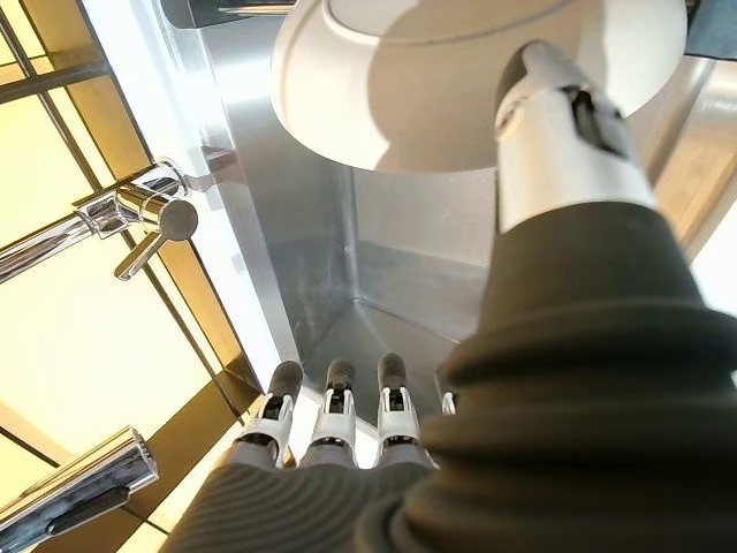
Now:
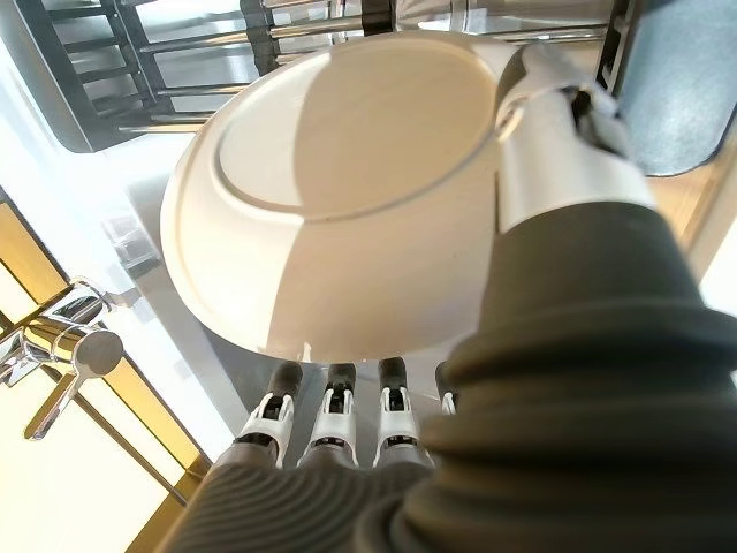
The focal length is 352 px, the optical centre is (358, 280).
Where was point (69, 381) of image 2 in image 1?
[153, 238]
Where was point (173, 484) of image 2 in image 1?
[215, 372]
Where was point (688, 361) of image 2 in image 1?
on the gripper
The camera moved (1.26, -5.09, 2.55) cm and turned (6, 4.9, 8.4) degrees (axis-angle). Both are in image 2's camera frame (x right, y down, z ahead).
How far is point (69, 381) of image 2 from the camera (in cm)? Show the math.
In image 1: (153, 238)
Lens distortion: small
Without the rotation = (153, 238) rotated by (-6, -4.9, -8.4) degrees = (110, 308)
Shift in y = 308 - 381 = -73 px
Pixels from centre = 308 - 280 = 28 px
Depth = (focal length * move down - pixels from centre * move ahead) / shift = (352 * (-5.09) - 28 * 2.55) / (-73) = (-1791.68 - 71.4) / (-73) = -1863.08 / (-73) = 25.5 cm
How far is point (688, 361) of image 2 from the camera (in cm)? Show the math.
In image 1: it moves with the camera, so can't triangulate
Depth: about 4.6 cm
